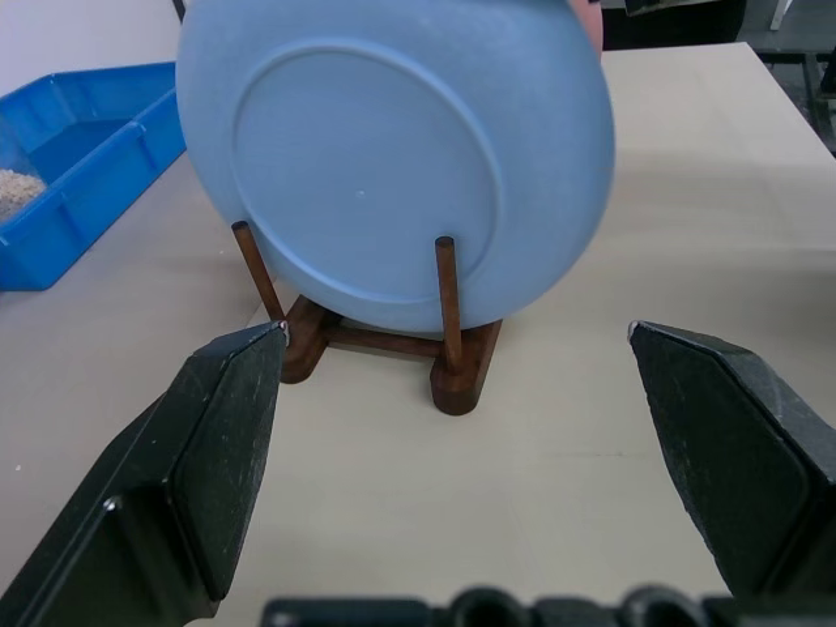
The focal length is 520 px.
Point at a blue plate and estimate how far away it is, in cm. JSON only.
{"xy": [367, 129], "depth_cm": 18.6}
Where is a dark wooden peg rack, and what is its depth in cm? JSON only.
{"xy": [463, 355], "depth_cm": 25.6}
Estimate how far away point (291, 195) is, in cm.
21.6
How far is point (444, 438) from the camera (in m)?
0.250
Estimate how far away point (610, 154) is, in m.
0.186
